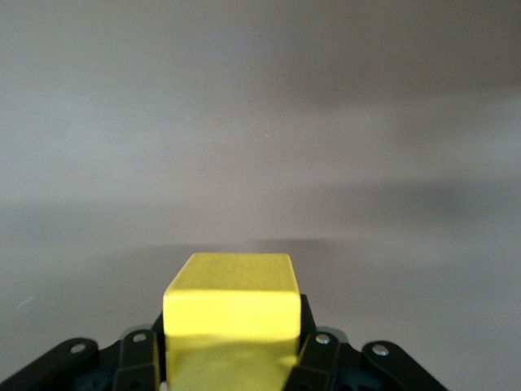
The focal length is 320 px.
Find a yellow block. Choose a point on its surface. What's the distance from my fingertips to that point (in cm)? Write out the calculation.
Where the fingertips would meet: at (241, 311), depth ~ 16.4 cm
Yellow block: at (232, 305), depth ~ 12.0 cm
Ahead = object depth - fingertip depth = 12.0 - 16.4 = -4.4 cm
Right of the fingertips ~ -0.1 cm
Down from the fingertips ~ -1.8 cm
Distance = sqrt(ahead**2 + right**2 + down**2) = sqrt((-4.4)**2 + (-0.1)**2 + (-1.8)**2) = 4.8 cm
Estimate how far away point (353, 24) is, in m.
0.217
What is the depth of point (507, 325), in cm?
24.2
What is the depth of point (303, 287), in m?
0.240
